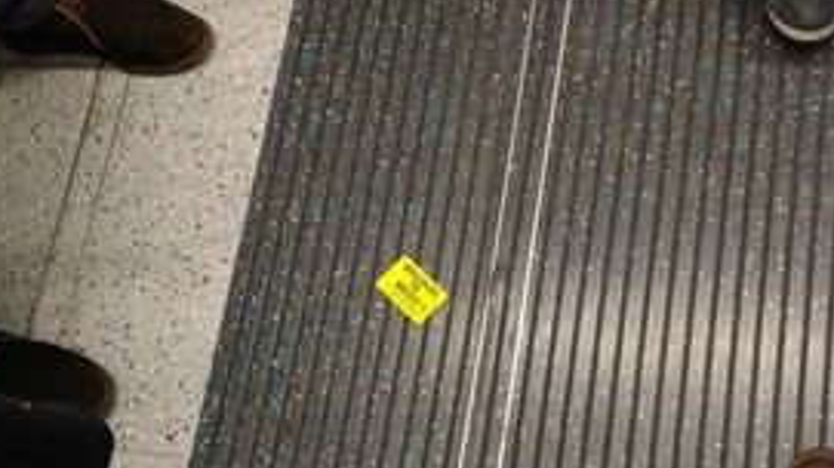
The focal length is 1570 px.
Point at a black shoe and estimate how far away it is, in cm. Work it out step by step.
Position in the image: (118, 29)
Opposite edges: (1, 35), (213, 38)
Apparent size = √((213 − 1)² + (38 − 35)²) = 212 px
Physical size ≈ 23.1 cm
Distance from the camera = focal length × physical size ÷ apparent size = 1570 × 23.1 ÷ 212 = 171.1 cm
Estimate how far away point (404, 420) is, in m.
1.57
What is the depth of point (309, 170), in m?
1.68
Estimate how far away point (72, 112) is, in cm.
177.0
